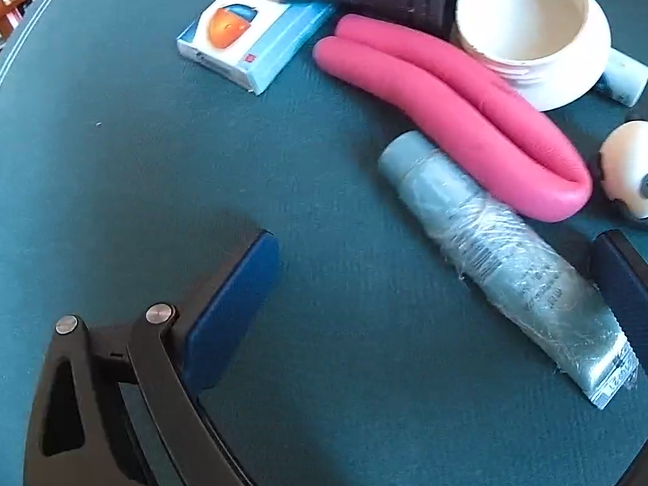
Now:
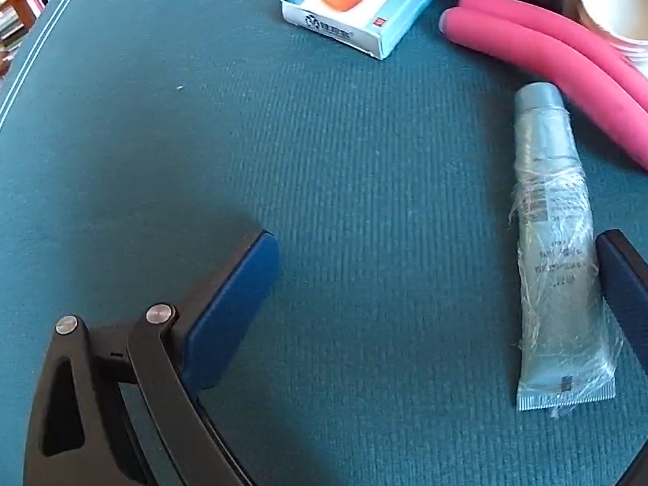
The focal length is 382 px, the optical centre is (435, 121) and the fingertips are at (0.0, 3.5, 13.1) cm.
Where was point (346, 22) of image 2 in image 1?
[223, 59]
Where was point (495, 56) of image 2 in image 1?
[361, 88]
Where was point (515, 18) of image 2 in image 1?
[383, 45]
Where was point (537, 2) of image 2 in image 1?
[413, 24]
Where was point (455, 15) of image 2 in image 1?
[325, 45]
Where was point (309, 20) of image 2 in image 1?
[198, 57]
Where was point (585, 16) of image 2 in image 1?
[460, 37]
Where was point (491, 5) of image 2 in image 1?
[364, 31]
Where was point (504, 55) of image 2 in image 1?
[366, 87]
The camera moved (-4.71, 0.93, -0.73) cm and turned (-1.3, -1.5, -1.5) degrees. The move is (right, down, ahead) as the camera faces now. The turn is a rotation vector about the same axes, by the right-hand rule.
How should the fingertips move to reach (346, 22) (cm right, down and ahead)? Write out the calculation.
Match in image 1: (223, 59)
Lens distortion: too large to triangulate
Depth ≈ 14.8 cm
Right of the camera ≈ -3.6 cm
Down from the camera ≈ -4.0 cm
Offset = (right, down, depth) - fingertips = (-3.6, -4.0, 14.8) - (0.0, 3.5, 13.1) = (-3.6, -7.5, 1.7) cm
Between the fingers? no
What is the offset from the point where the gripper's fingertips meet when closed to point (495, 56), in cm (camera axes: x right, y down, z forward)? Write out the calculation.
Match in image 1: (361, 88)
Lens distortion: small
Without the rotation = (361, 88) rotated by (1.3, 1.5, 1.5) degrees = (372, 78)
Shift in x = 372 - 495 = -123 px
Pixels from centre = 372 - 435 = -63 px
Depth = (focal length × move right - pixels from centre × move ahead) / shift = (382 × (-4.71) - (-63) × (-0.73)) / (-123) = (-1799.22 - 45.99) / (-123) = -1845.21 / (-123) = 15.0 cm
Right of the camera = (x - centre x) × depth / focal length = (495 - 435) × 15.0 / 382 = 2.4 cm
Down from the camera = (y - centre y) × depth / focal length = (56 - 121) × 15.0 / 382 = -2.6 cm
Offset = (right, down, depth) - fingertips = (2.4, -2.6, 15.0) - (0.0, 3.5, 13.1) = (2.4, -6.1, 1.9) cm
Between the fingers? no
